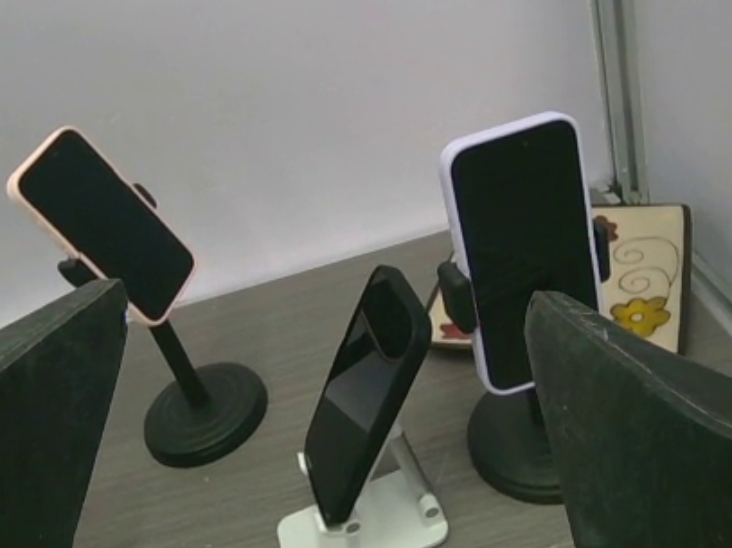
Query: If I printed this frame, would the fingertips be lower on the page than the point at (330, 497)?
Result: no
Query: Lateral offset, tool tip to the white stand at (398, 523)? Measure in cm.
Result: right by 4.4 centimeters
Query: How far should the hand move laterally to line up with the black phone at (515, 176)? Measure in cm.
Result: right by 9.1 centimeters
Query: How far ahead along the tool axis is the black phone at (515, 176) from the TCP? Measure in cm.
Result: about 15.9 centimeters
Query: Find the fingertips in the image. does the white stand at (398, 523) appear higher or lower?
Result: lower
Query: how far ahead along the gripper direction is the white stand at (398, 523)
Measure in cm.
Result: about 6.4 centimeters
